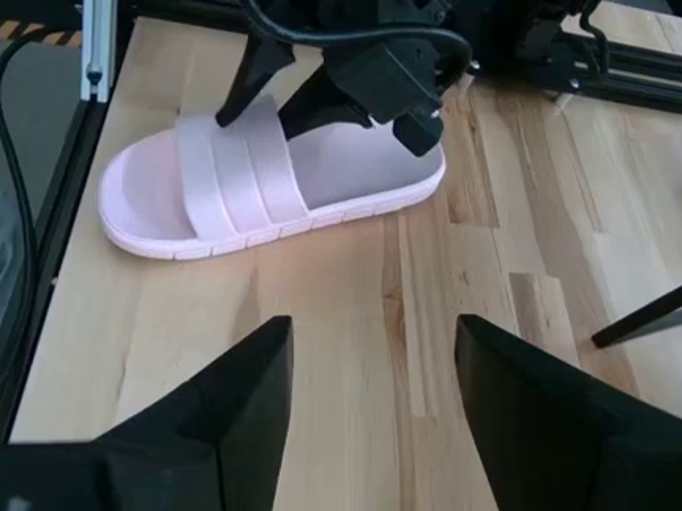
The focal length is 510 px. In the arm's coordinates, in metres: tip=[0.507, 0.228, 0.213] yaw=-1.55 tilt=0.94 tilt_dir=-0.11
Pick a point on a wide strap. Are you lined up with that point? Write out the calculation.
Wide strap: pixel (240, 186)
Where the gripper would land if lowered vertically: (283, 482)
Gap right in the image ≈ -0.042 m
Gap up in the image ≈ 0.162 m
Image right, in the arm's axes = (cos(yaw), sin(yaw)) = (cos(-1.55), sin(-1.55)) = (0.021, -1.000)
Image up, in the arm's axes = (-sin(yaw), cos(yaw)) = (1.000, 0.021)
Move = gap right × image right + gap up × image up = -0.042 × (0.021, -1.000) + 0.162 × (1.000, 0.021) = (0.161, 0.045) m
Target = tip + move = (0.507, 0.228) + (0.161, 0.045) = (0.668, 0.273) m
Distance to move = √(0.161² + 0.045²) = 0.167 m
Lined up (within 0.02 m)? 0.167 ≥ 0.02, so no
